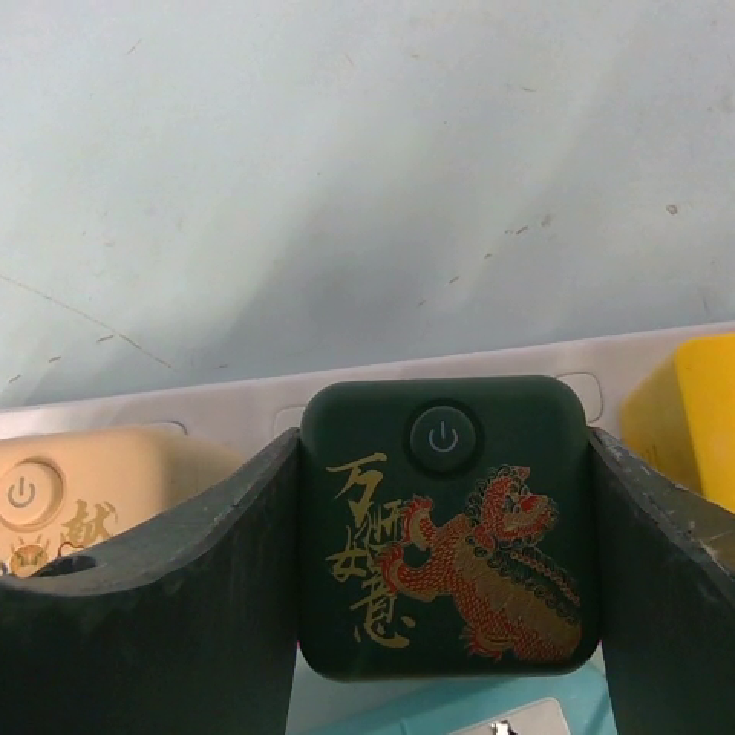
Which side of the white power strip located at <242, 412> would I tap, right or left as seen in the image, to move it closer to the dark green cube plug located at <446, 542>? left
If the white power strip and the dark green cube plug located at <446, 542> were swept rightward together in the camera's view, which of the white power strip or the dark green cube plug located at <446, 542> would be at the back, liable to be bumped from behind? the white power strip
Dragging both straight at the camera, does the beige cube plug located at <17, 498> reach it after the white power strip? no
Which of the white power strip or the dark green cube plug located at <446, 542> survives longer if the picture is cropped upward from its bottom? the white power strip
Would an on-camera flash light the white power strip more strongly than the beige cube plug located at <17, 498>? no
